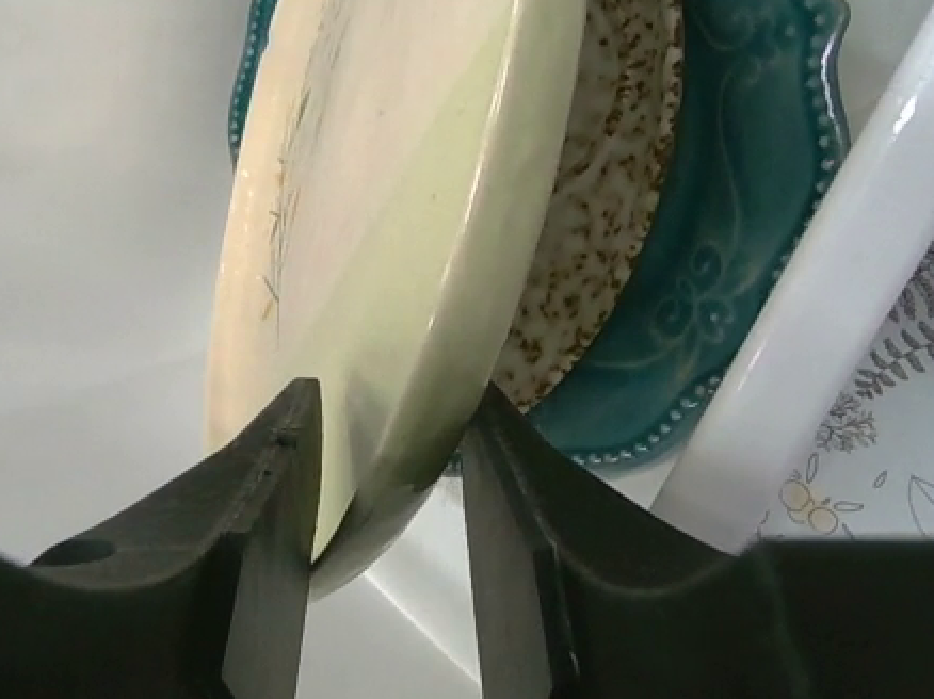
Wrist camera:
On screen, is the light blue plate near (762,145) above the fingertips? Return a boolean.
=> True.
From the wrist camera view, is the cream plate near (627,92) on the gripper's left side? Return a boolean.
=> False
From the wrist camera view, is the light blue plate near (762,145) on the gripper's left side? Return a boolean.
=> False
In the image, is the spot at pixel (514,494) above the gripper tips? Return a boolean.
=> False.
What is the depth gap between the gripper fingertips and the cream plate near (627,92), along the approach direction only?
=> 66 mm along the approach axis.
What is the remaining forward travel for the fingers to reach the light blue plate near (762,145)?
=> About 70 mm.
